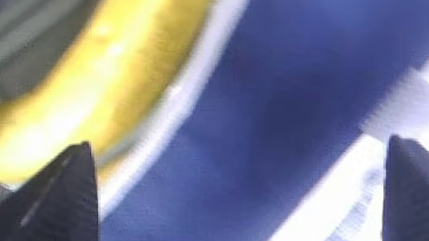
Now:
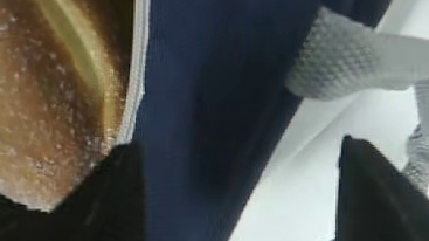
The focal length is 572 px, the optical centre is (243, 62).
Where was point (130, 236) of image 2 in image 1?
on the gripper
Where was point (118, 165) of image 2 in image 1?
on the gripper
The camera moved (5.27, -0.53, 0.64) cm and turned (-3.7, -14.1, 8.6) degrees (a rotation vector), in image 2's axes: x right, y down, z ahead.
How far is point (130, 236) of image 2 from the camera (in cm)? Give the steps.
Match in image 1: it moves with the camera, so can't triangulate
Estimated depth ~ 10.7 cm
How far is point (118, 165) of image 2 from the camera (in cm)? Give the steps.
Match in image 1: it moves with the camera, so can't triangulate
Estimated depth ~ 10.4 cm
